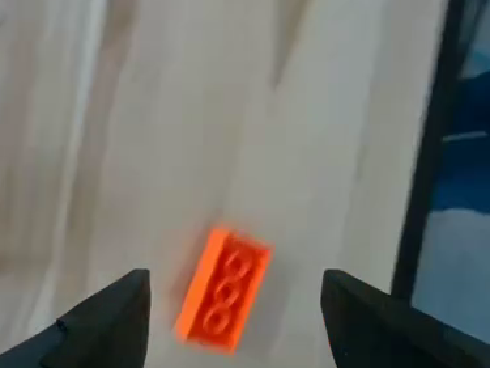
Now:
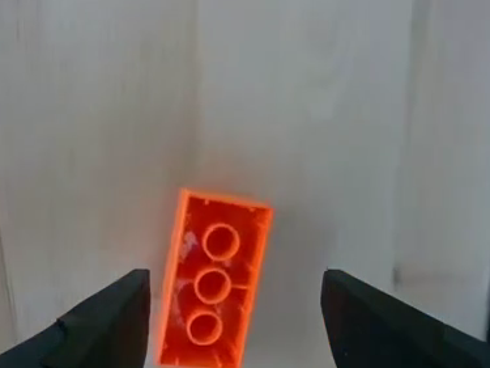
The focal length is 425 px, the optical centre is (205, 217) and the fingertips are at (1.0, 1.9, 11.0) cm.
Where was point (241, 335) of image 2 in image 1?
[237, 331]
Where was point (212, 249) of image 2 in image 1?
[230, 269]
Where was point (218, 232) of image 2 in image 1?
[235, 259]
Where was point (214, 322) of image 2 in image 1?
[220, 319]
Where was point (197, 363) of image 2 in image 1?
[209, 345]
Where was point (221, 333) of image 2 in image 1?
[225, 327]
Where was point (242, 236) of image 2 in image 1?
[249, 265]
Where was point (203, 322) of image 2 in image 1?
[213, 318]
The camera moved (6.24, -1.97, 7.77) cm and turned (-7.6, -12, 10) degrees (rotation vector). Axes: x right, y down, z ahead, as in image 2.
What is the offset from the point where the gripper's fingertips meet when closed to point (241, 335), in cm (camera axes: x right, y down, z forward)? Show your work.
In image 1: (237, 331)
Lens distortion: small
With the camera's turn undone = (237, 331) rotated by (7.6, 12, -10) degrees = (342, 261)
Disparity in x = 342 - 241 = 101 px
Pixels from centre = 342 - 205 = 137 px
Depth = (focal length × move right - pixels from centre × move ahead) / disparity = (425 × 6.24 - 137 × 7.77) / 101 = (2652 - 1064.49) / 101 = 1587.51 / 101 = 15.7 cm
Right of the camera = (x - centre x) × depth / focal length = (241 - 205) × 15.7 / 425 = 1.3 cm
Down from the camera = (y - centre y) × depth / focal length = (335 - 217) × 15.7 / 425 = 4.4 cm
From the fingertips = (right, down, depth) - fingertips = (1.3, 4.4, 15.7) - (1.0, 1.9, 11.0) = (0.3, 2.5, 4.7) cm
Between the fingers? no
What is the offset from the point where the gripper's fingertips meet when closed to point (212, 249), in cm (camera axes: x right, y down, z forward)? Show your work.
In image 1: (230, 269)
Lens distortion: small
With the camera's turn undone = (230, 269) rotated by (7.6, 12, -10) degrees = (325, 200)
Disparity in x = 325 - 212 = 113 px
Pixels from centre = 325 - 205 = 120 px
Depth = (focal length × move right - pixels from centre × move ahead) / disparity = (425 × 6.24 - 120 × 7.77) / 113 = (2652 - 932.4) / 113 = 1719.6 / 113 = 15.2 cm
Right of the camera = (x - centre x) × depth / focal length = (212 - 205) × 15.2 / 425 = 0.3 cm
Down from the camera = (y - centre y) × depth / focal length = (249 - 217) × 15.2 / 425 = 1.1 cm
From the fingertips = (right, down, depth) - fingertips = (0.3, 1.1, 15.2) - (1.0, 1.9, 11.0) = (-0.7, -0.8, 4.2) cm
Between the fingers? no
